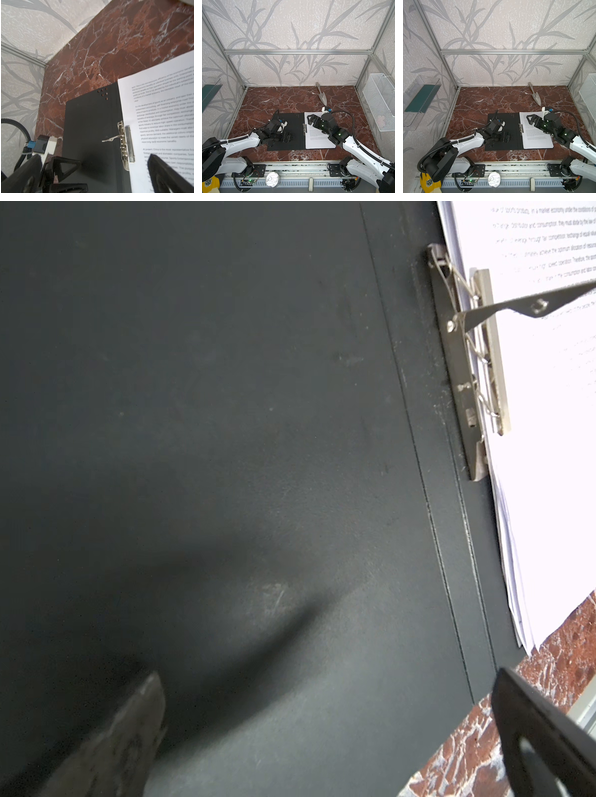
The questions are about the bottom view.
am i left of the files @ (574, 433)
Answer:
Yes.
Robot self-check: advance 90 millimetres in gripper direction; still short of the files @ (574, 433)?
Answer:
Yes.
